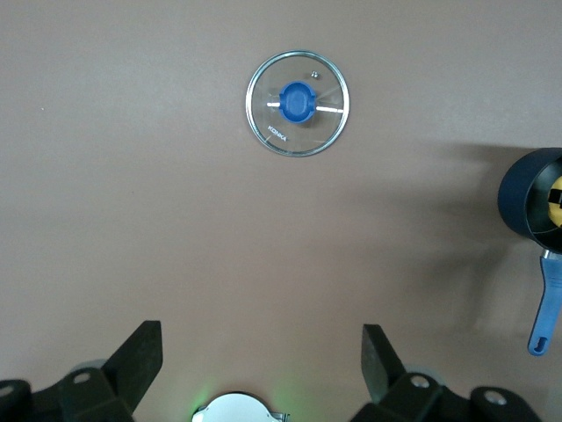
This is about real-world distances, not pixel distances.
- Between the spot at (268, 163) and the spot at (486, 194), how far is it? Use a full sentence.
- The 3D distance between the spot at (486, 194) and the spot at (268, 163) comes to 0.390 metres.
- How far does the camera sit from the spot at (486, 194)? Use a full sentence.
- The camera sees the spot at (486, 194) at a depth of 0.599 metres.
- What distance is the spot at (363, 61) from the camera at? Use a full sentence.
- Seen from the camera, the spot at (363, 61) lies at a depth of 0.559 metres.
